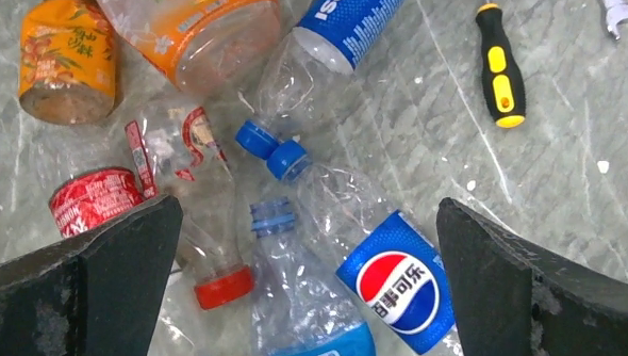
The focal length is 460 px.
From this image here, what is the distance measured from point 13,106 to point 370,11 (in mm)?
303

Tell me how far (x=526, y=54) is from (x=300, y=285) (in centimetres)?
26.1

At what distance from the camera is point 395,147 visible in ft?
1.193

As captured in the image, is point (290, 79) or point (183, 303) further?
point (290, 79)

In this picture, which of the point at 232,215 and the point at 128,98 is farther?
the point at 128,98

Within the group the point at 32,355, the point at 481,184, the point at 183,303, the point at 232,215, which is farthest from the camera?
the point at 481,184

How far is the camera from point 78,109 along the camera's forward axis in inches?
13.60

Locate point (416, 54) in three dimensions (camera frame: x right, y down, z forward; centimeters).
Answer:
(8.6, -10.3, 37.6)

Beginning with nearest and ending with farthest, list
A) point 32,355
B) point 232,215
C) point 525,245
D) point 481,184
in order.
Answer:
1. point 32,355
2. point 525,245
3. point 232,215
4. point 481,184

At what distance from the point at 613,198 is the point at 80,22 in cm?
43.1

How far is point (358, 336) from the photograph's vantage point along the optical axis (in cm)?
30.0

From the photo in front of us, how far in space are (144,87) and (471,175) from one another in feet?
0.902

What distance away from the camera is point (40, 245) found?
0.362 meters

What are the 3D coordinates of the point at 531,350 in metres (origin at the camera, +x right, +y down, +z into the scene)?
(0.039, 0.030, 0.081)

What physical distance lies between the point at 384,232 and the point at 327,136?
97mm

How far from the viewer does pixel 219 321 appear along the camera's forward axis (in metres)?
0.348

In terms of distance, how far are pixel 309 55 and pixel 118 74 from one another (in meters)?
0.167

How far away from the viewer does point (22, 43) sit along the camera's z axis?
32.6 centimetres

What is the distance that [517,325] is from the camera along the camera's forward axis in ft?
0.286

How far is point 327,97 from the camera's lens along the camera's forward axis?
363 millimetres

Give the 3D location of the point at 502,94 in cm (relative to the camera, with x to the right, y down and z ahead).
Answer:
(14.2, -6.3, 33.9)

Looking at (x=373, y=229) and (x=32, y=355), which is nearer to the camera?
(x=32, y=355)

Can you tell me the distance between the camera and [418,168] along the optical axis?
0.360 meters
